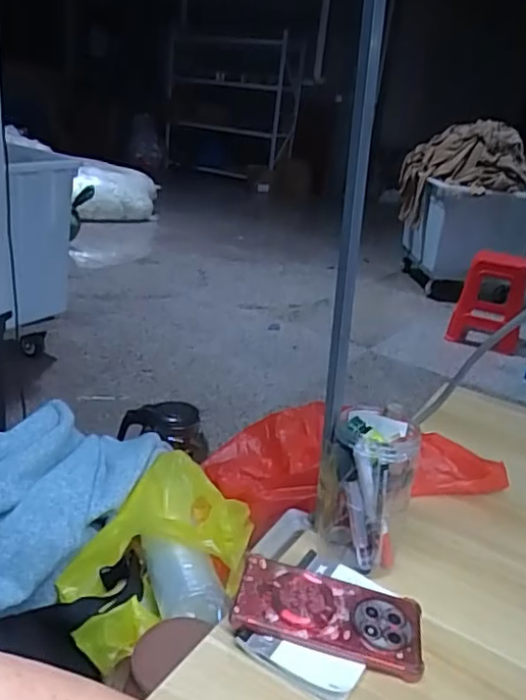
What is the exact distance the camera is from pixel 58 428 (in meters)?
0.76

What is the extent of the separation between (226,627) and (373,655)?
0.419ft

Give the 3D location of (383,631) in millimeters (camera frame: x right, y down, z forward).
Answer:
(105, 246, 532)

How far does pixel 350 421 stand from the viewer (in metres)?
0.61

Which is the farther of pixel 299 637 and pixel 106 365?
pixel 106 365

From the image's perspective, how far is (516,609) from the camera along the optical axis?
600mm

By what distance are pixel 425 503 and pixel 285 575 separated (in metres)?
0.24

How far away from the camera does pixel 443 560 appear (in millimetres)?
641

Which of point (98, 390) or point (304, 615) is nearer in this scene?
point (304, 615)

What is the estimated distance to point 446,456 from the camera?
30.45 inches

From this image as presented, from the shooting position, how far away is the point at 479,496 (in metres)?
0.76

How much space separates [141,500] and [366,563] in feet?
0.93

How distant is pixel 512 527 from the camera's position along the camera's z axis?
28.10 inches

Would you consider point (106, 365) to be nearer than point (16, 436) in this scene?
No

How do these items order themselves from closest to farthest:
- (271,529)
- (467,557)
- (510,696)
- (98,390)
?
(510,696) < (467,557) < (271,529) < (98,390)

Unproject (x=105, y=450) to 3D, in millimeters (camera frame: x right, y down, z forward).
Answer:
(-219, 141, 840)

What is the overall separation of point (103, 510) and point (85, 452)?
12.2 cm

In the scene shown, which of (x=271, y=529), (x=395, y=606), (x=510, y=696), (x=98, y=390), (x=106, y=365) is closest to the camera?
(x=510, y=696)

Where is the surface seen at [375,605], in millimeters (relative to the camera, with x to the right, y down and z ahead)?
(102, 232, 551)

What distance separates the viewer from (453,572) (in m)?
0.63

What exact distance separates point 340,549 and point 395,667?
147 mm

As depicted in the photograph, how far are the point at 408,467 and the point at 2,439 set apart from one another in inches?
19.20

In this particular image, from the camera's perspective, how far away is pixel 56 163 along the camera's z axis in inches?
87.80
